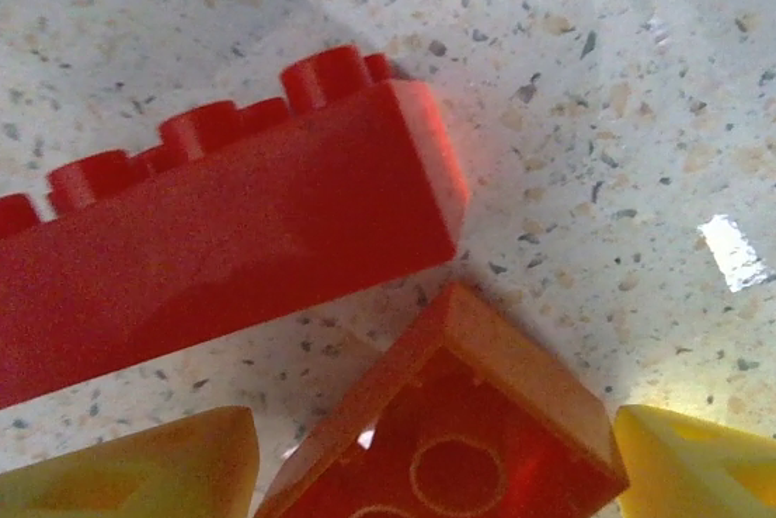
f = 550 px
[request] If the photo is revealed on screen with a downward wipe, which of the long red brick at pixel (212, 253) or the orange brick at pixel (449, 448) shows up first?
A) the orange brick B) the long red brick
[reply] B)
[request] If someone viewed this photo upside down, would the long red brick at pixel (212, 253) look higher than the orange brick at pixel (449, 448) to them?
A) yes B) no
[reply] B)
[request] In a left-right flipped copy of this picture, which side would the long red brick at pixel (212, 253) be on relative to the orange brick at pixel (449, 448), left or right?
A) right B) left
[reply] A)
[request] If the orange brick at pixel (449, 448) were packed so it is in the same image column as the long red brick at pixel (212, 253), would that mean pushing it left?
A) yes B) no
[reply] A)
